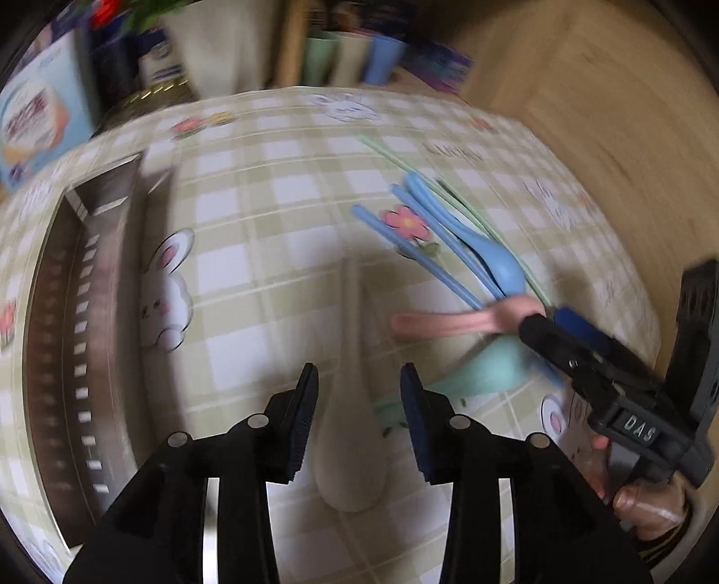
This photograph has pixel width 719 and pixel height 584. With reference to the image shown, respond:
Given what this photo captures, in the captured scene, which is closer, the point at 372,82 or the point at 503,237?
the point at 503,237

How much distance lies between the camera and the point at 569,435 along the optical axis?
158mm

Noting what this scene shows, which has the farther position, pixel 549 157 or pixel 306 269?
pixel 549 157

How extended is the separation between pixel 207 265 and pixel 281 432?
13.2 cm

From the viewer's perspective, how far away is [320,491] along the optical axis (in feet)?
0.390

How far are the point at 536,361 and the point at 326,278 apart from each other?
0.169m

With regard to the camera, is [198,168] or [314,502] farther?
[198,168]

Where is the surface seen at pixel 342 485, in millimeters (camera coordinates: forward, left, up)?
(121, 8, -98)

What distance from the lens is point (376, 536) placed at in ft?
0.364

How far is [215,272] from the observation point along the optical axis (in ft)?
0.531

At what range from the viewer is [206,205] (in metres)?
0.184

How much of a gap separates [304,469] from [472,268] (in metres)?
0.184

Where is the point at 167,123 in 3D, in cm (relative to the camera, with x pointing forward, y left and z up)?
(23.0, 23.7, 21.8)

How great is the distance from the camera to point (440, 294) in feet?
0.622

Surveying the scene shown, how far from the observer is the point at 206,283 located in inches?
6.19

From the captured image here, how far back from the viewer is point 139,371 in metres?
0.118

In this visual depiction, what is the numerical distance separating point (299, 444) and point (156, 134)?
0.355 m

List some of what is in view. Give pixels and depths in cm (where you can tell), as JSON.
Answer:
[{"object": "beige spoon", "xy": [353, 454], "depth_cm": 13.0}, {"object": "long perforated stainless steel tray", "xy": [67, 341]}]
